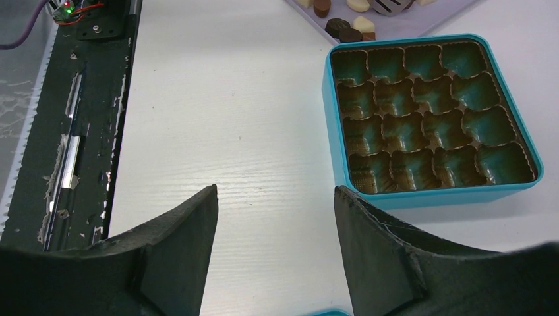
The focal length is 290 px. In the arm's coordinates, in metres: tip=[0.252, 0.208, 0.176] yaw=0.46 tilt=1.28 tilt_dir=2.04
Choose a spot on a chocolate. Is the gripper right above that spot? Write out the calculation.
Chocolate: at (336, 24)
Going straight down, the gripper lands at: (280, 235)
Gap right in the picture: about 0.078 m
Gap up in the picture: about 0.282 m
Picture right, in the arm's axes = (cos(yaw), sin(yaw)) = (cos(0.46), sin(0.46)) = (0.896, 0.444)
Picture up, in the arm's axes = (-sin(yaw), cos(yaw)) = (-0.444, 0.896)
Move = gap right * picture right + gap up * picture up = 0.078 * (0.896, 0.444) + 0.282 * (-0.444, 0.896) = (-0.055, 0.287) m
Target = tip + move = (0.252, 0.208) + (-0.055, 0.287) = (0.197, 0.495) m
Length of the move = sqrt((-0.055)^2 + 0.287^2) = 0.292 m
Lined up (within 0.02 m)? 0.292 >= 0.02, so no
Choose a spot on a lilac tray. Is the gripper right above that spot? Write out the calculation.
Lilac tray: at (416, 21)
Going straight down, the gripper lands at: (280, 235)
Gap right in the picture: about 0.196 m
Gap up in the picture: about 0.296 m
Picture right, in the arm's axes = (cos(yaw), sin(yaw)) = (cos(0.46), sin(0.46)) = (0.896, 0.444)
Picture up, in the arm's axes = (-sin(yaw), cos(yaw)) = (-0.444, 0.896)
Move = gap right * picture right + gap up * picture up = 0.196 * (0.896, 0.444) + 0.296 * (-0.444, 0.896) = (0.044, 0.352) m
Target = tip + move = (0.252, 0.208) + (0.044, 0.352) = (0.296, 0.560) m
Length of the move = sqrt(0.044^2 + 0.352^2) = 0.355 m
Lined up (within 0.02 m)? 0.355 >= 0.02, so no
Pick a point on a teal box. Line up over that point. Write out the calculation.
Teal box: at (432, 145)
Going straight down, the gripper lands at: (280, 235)
Gap right in the picture: about 0.153 m
Gap up in the picture: about 0.081 m
Picture right, in the arm's axes = (cos(yaw), sin(yaw)) = (cos(0.46), sin(0.46)) = (0.896, 0.444)
Picture up, in the arm's axes = (-sin(yaw), cos(yaw)) = (-0.444, 0.896)
Move = gap right * picture right + gap up * picture up = 0.153 * (0.896, 0.444) + 0.081 * (-0.444, 0.896) = (0.101, 0.141) m
Target = tip + move = (0.252, 0.208) + (0.101, 0.141) = (0.353, 0.349) m
Length of the move = sqrt(0.101^2 + 0.141^2) = 0.173 m
Lined up to begin with (within 0.02 m)? 0.173 >= 0.02, so no
